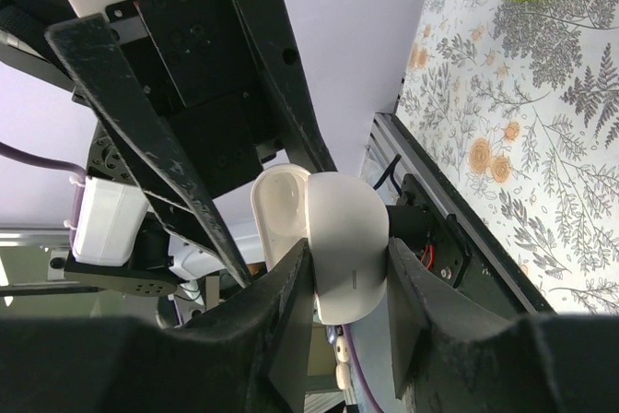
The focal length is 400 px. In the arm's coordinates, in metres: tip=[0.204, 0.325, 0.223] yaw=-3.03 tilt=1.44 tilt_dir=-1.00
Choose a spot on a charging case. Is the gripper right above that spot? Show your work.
Charging case: pixel (323, 207)
Where the gripper would land: (350, 245)
Gap right in the picture ≈ 0.028 m (as if seen from straight overhead; perspective puts the point's pixel left of the landing spot)
Gap up in the picture ≈ 0.008 m
Picture right, in the arm's axes = (cos(yaw), sin(yaw)) = (cos(-3.03), sin(-3.03)) = (-0.994, -0.111)
Picture up, in the arm's axes = (-sin(yaw), cos(yaw)) = (0.111, -0.994)
Move = gap right × picture right + gap up × picture up = 0.028 × (-0.994, -0.111) + 0.008 × (0.111, -0.994) = (-0.027, -0.011) m
New position = tip + move = (0.204, 0.325) + (-0.027, -0.011) = (0.177, 0.314) m
Length of the move = √((-0.027)² + (-0.011)²) = 0.029 m
Lined up (within 0.02 m)? 0.029 ≥ 0.02, so no
